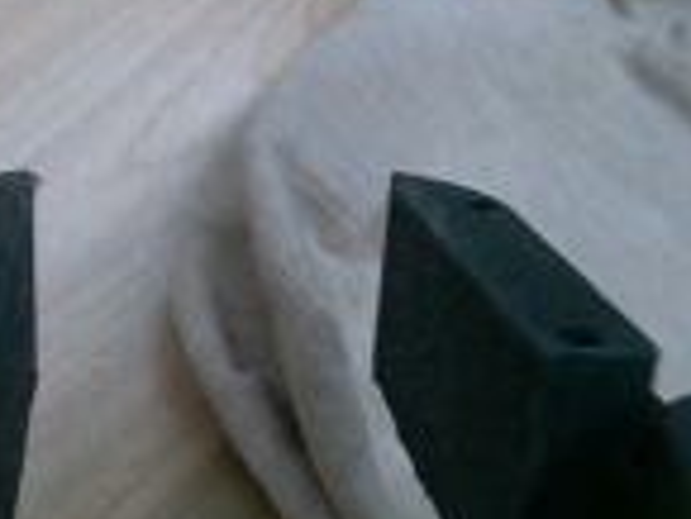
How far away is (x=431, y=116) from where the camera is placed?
0.181 m

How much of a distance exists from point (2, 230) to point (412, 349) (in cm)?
3.9

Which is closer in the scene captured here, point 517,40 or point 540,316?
point 540,316

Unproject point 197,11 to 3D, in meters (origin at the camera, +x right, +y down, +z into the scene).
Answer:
(-0.027, -0.045, 0.187)

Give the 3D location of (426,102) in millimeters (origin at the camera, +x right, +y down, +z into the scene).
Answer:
(13, -27, 183)

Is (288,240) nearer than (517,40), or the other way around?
(288,240)

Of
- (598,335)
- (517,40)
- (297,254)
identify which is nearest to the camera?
(598,335)

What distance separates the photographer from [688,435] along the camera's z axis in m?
0.074

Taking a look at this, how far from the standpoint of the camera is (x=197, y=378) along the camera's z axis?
0.491 ft

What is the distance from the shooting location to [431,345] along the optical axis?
94 millimetres

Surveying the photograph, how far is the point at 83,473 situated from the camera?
0.457 ft

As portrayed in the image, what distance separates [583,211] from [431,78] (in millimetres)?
33

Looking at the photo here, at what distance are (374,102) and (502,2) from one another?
0.039 metres

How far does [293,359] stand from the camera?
132 millimetres

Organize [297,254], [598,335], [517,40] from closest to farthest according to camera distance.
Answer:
1. [598,335]
2. [297,254]
3. [517,40]

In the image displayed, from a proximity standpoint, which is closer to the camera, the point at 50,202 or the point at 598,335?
the point at 598,335

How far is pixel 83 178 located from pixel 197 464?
50mm

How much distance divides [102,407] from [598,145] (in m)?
0.097

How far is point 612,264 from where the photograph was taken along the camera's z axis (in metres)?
0.178

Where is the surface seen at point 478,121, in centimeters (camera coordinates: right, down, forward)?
(2.2, -2.4, 18.4)

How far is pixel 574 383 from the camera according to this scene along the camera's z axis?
0.251 ft

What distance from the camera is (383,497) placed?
12.2cm

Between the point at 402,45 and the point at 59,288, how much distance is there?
76mm
